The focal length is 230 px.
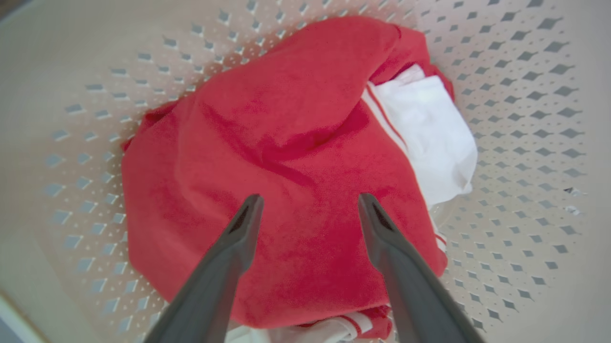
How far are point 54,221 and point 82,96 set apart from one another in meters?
0.06

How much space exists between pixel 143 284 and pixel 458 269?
0.754 feet

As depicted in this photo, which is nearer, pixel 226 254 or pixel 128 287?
pixel 226 254

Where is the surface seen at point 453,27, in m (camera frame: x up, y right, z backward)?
(0.105, 0.101, -0.153)

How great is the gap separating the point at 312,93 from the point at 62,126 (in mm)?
126

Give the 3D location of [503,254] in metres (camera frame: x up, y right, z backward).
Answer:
(-0.054, 0.147, -0.167)

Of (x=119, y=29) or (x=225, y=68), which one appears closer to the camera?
(x=119, y=29)

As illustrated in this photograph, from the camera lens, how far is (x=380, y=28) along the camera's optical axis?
0.14m

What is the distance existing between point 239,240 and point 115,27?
93 mm

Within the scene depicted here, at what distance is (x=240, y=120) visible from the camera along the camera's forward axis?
0.14m

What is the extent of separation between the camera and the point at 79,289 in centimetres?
11.1

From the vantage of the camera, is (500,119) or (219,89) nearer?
(219,89)

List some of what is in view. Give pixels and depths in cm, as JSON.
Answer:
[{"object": "basket", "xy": [525, 95], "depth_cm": 14.0}, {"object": "red clothing", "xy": [286, 143], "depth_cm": 14.0}]

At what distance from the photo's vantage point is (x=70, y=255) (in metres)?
0.11

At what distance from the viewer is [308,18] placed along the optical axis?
0.14 m

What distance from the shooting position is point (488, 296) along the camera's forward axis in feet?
0.52

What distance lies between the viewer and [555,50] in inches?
4.57

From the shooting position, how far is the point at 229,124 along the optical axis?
138mm
